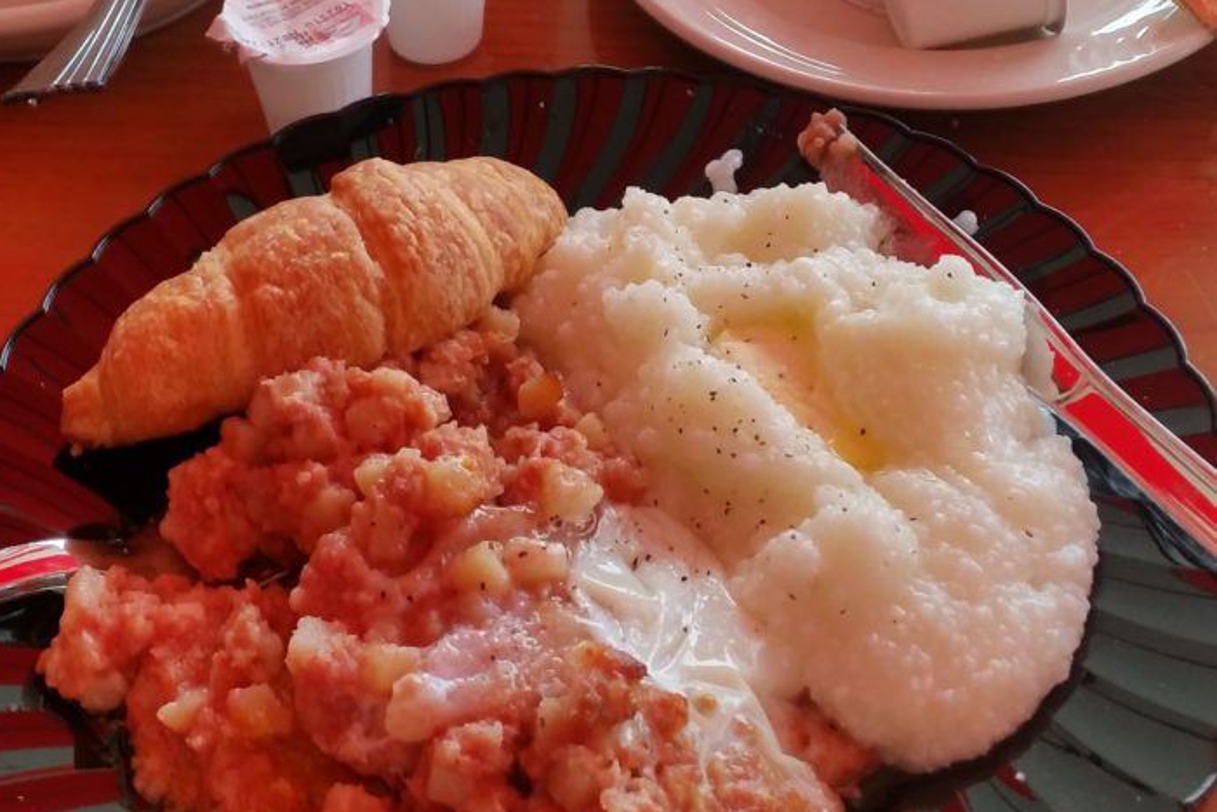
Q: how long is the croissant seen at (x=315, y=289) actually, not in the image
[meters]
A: 0.103 m
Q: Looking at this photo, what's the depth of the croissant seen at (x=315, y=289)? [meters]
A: 0.443 m
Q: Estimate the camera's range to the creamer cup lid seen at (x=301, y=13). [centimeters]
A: 50.2 cm
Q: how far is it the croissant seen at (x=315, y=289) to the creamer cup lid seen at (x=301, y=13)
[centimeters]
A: 8.4 cm
